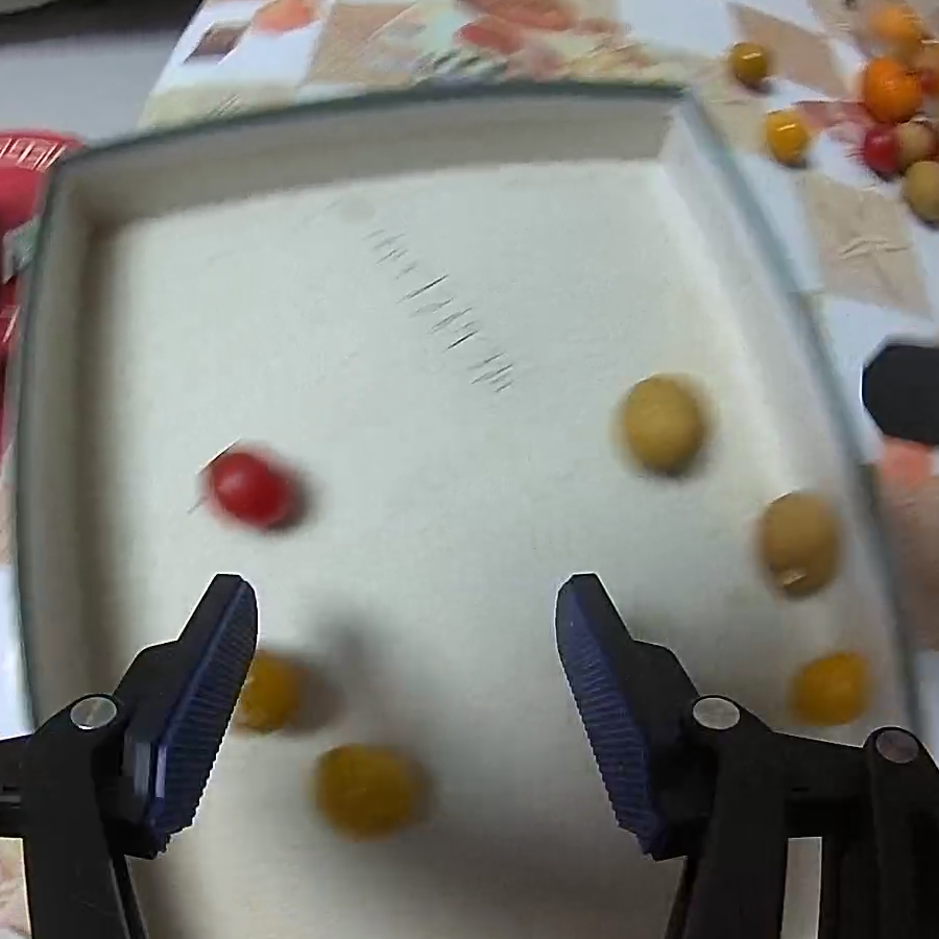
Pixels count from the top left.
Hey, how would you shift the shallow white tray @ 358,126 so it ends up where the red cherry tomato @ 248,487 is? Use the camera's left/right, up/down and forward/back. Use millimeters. left 22 millimetres / down 106 millimetres / back 35 millimetres
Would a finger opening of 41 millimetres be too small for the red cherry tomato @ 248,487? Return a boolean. false
